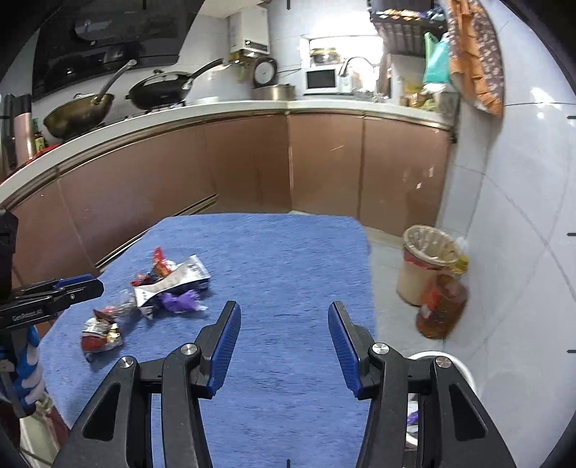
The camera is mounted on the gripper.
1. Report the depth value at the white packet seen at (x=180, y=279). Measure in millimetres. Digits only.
320
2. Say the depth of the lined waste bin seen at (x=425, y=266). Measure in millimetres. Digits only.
704
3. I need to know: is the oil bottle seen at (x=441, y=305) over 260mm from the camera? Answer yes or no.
Yes.
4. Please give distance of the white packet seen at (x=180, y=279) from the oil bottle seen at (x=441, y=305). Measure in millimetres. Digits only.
785
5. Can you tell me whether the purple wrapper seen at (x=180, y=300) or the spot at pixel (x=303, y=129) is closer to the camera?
purple wrapper seen at (x=180, y=300)
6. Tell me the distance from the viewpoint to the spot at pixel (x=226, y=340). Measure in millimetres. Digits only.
87
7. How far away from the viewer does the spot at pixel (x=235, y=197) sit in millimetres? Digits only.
965
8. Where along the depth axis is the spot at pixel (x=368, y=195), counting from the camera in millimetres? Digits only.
1115
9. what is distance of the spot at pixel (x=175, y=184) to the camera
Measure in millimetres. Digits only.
680
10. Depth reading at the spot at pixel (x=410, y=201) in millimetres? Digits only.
1001
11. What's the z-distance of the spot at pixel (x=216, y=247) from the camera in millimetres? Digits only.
460
